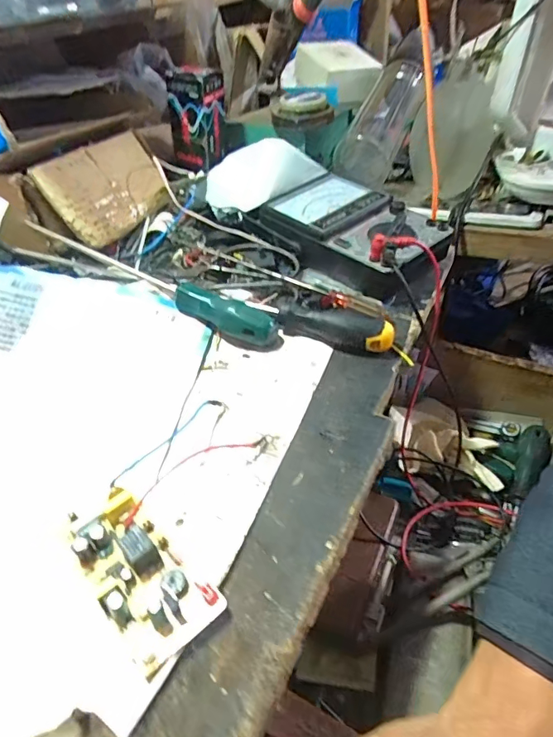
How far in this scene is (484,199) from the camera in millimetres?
562

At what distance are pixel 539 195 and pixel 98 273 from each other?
45.7 cm

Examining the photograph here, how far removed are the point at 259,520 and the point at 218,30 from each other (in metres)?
0.71

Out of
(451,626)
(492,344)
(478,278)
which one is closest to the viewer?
(451,626)

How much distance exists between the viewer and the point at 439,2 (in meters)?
1.59

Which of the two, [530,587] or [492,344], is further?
[492,344]

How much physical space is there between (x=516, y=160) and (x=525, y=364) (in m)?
0.24

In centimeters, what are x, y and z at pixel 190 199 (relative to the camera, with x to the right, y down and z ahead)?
(-9.3, -18.1, 53.0)

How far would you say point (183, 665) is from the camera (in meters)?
0.22

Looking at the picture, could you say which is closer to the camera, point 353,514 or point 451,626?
point 353,514

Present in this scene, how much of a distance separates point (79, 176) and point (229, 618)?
1.436ft

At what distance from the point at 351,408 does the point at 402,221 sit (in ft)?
0.73

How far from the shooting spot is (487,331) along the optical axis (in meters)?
0.83

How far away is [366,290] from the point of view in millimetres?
445

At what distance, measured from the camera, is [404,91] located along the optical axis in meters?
0.65

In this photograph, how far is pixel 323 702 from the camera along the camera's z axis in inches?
13.63

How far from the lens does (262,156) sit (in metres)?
0.59

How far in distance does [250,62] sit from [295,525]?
0.64 meters

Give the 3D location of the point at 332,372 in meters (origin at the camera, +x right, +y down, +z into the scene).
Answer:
(0.045, 0.005, 0.375)

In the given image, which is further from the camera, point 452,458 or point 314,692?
point 452,458

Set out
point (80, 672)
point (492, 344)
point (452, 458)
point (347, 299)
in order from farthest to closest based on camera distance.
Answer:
point (492, 344) → point (452, 458) → point (347, 299) → point (80, 672)

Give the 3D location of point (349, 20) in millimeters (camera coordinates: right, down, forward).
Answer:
(136, -635, 931)

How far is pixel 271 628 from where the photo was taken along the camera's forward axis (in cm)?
22.7
